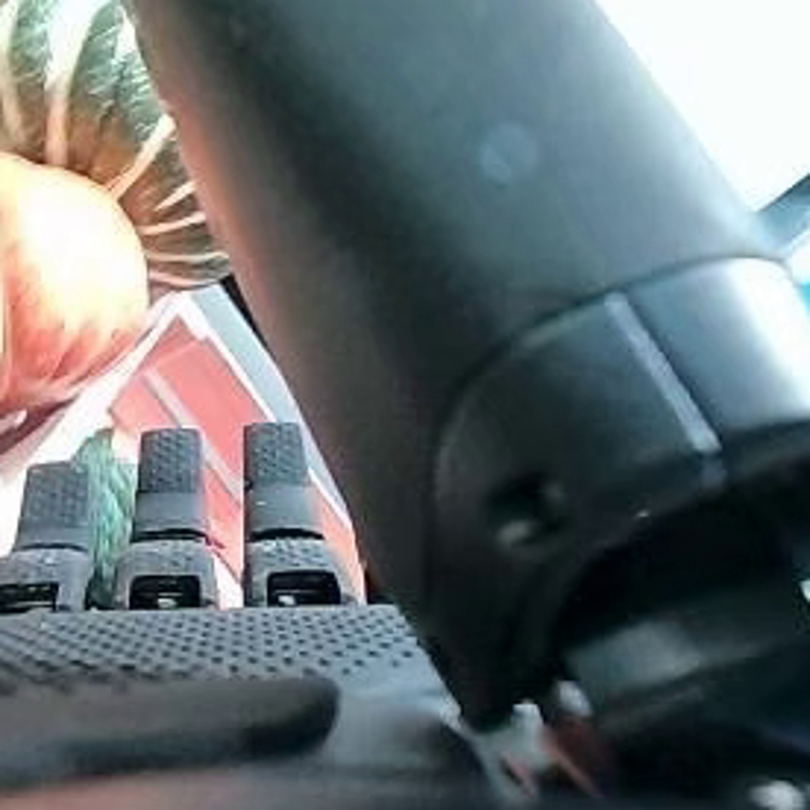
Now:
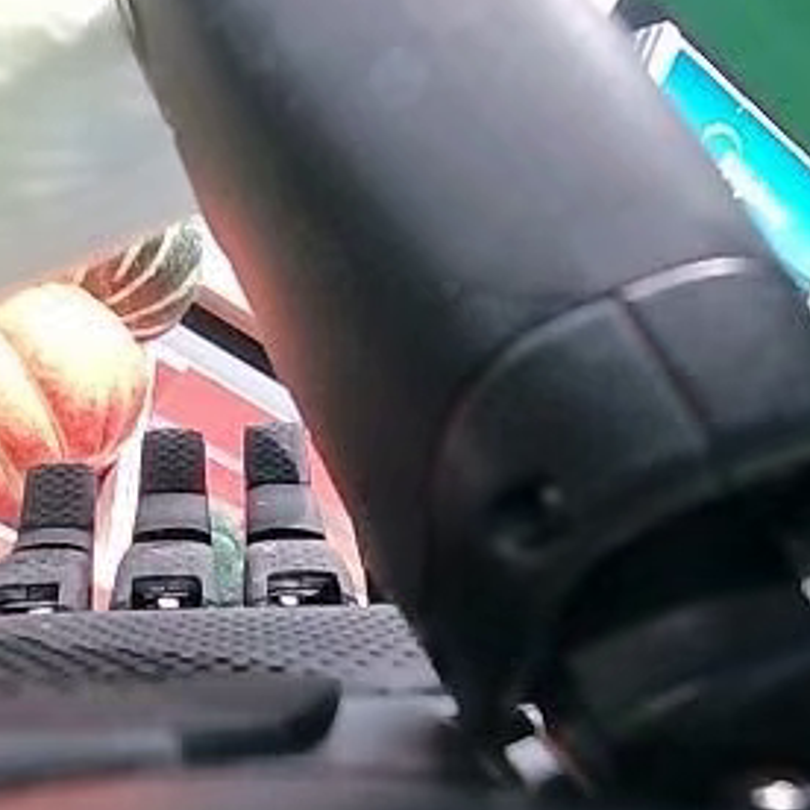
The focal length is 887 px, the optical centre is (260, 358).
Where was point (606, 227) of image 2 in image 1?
moved
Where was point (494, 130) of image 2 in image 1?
moved
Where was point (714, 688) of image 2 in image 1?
on the gripper
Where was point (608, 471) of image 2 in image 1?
on the gripper
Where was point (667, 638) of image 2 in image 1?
on the gripper
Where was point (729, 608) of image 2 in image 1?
on the gripper
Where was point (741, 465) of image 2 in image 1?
on the gripper
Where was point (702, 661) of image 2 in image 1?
on the gripper
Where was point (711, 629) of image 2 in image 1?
on the gripper
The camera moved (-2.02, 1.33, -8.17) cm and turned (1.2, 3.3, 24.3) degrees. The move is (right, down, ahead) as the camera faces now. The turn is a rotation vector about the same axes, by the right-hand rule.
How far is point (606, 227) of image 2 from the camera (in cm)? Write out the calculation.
Same point in image 1: it moved, so can't triangulate
Depth by eye ≈ 5.7 cm
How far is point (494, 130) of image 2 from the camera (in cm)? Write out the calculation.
Same point in image 1: it moved, so can't triangulate
Depth by eye ≈ 6.2 cm
